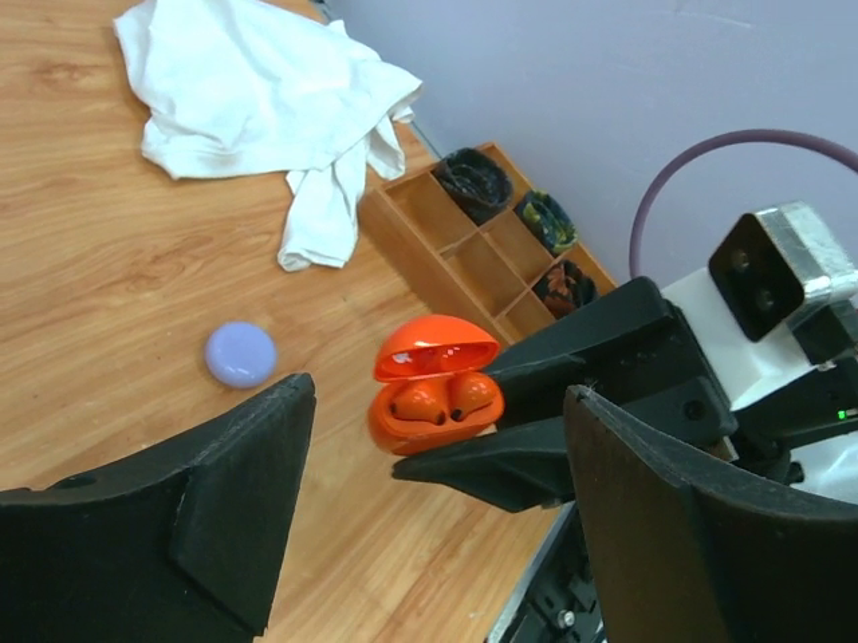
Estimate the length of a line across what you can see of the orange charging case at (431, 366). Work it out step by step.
True size ≈ 4.6 cm
Endpoints: (428, 315), (438, 446)
Apparent size = √((438 − 428)² + (446 − 315)²) = 131 px
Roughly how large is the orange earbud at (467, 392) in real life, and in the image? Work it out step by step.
True size ≈ 1.7 cm
Endpoints: (450, 403), (491, 379)
Apparent size = √((491 − 450)² + (403 − 379)²) = 48 px
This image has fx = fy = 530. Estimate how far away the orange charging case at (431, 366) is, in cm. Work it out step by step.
Distance = focal length × true size ÷ apparent size = 530 × 4.6 ÷ 131 = 18.6 cm
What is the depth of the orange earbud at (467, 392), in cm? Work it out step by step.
Distance = focal length × true size ÷ apparent size = 530 × 1.7 ÷ 48 = 18.8 cm
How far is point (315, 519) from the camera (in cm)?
36.0
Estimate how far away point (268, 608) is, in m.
0.116
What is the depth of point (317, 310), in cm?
44.9
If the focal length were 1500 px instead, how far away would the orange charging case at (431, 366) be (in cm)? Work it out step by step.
Distance = focal length × true size ÷ apparent size = 1500 × 4.6 ÷ 131 = 52.7 cm
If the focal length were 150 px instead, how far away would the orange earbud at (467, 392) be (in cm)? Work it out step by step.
Distance = focal length × true size ÷ apparent size = 150 × 1.7 ÷ 48 = 5.3 cm
